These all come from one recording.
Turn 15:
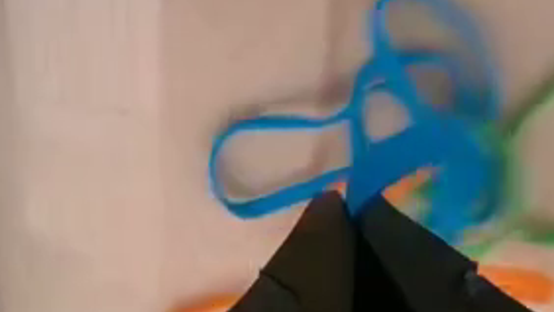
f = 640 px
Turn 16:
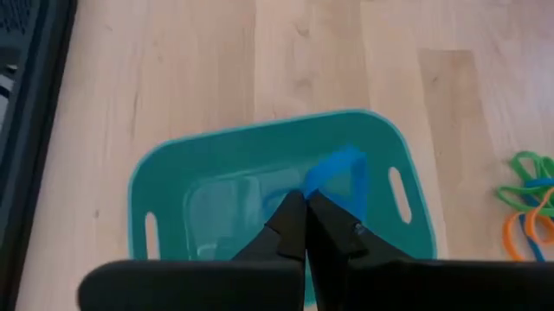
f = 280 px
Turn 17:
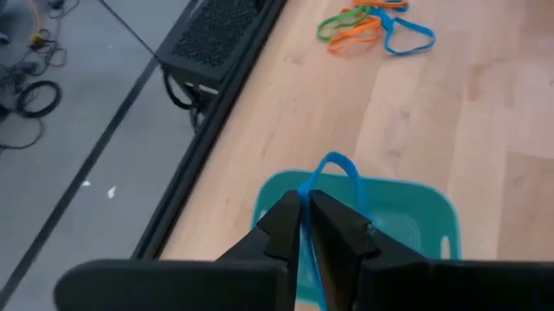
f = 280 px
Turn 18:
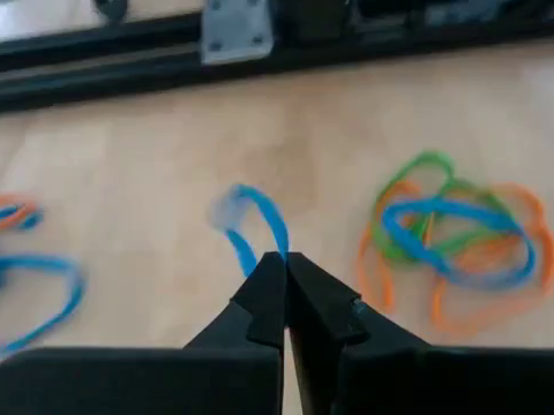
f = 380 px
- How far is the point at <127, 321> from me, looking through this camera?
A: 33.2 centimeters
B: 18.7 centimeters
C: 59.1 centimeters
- B
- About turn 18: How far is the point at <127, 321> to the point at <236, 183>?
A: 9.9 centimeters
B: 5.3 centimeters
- A
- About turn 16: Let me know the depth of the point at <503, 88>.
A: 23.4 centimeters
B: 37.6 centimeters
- A
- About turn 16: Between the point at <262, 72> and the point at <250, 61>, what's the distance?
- 1.5 centimeters
